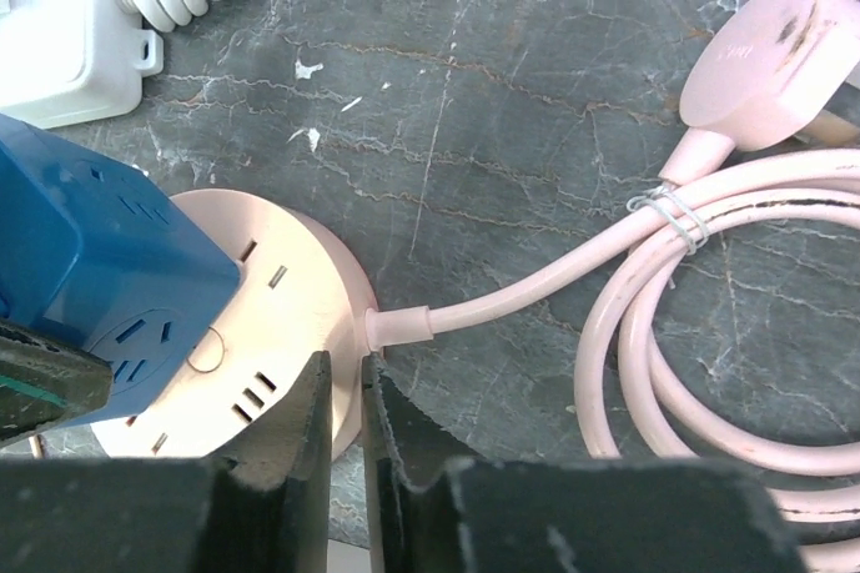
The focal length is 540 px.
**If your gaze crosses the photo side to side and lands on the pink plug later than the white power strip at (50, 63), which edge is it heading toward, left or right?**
Right

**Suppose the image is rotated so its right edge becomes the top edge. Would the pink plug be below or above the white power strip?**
Above

